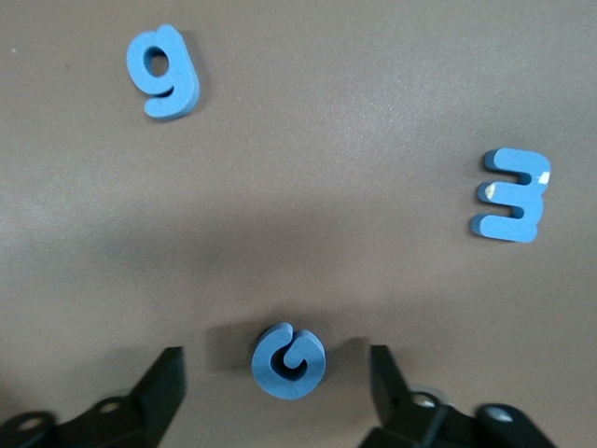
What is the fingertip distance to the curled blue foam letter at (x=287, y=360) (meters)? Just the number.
0.011
